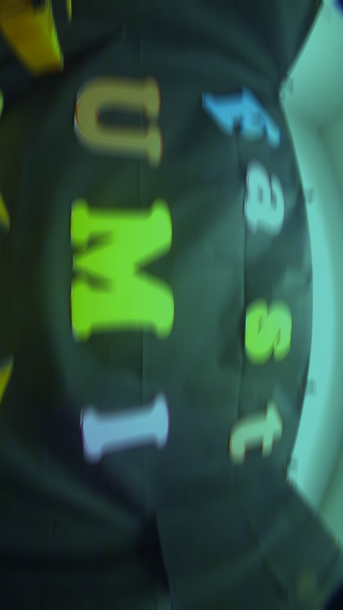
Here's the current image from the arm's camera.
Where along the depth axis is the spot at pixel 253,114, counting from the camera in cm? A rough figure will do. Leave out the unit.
86
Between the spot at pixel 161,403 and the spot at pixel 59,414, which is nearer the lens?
spot at pixel 59,414
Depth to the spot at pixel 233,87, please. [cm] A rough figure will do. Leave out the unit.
81
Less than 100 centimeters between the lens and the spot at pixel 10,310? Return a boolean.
True
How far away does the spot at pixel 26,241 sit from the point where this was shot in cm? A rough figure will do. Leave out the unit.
62
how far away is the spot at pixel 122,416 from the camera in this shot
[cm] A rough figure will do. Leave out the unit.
75
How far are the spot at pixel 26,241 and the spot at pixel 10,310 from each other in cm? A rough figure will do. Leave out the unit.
21
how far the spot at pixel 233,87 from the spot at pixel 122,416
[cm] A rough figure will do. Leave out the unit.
136
